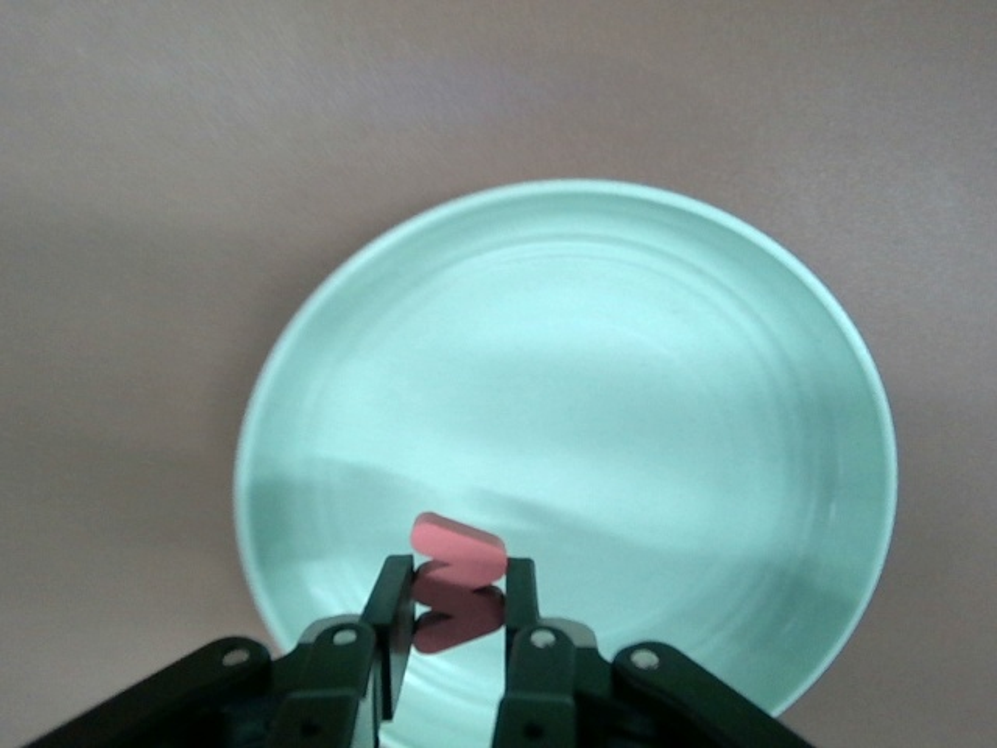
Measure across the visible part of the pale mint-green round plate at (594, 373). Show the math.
Physical size: about 18.8 cm
Edges: (255, 388), (895, 474)
Apparent size = sqrt((895 - 255)^2 + (474 - 388)^2) = 646 px
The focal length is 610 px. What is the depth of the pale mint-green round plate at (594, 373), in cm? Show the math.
Depth = focal length * physical size / apparent size = 610 * 18.8 / 646 = 17.8 cm
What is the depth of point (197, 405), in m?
0.198
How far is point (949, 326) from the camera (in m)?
0.195
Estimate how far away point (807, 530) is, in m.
0.195
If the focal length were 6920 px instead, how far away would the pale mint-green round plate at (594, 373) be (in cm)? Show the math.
Depth = focal length * physical size / apparent size = 6920 * 18.8 / 646 = 201.4 cm
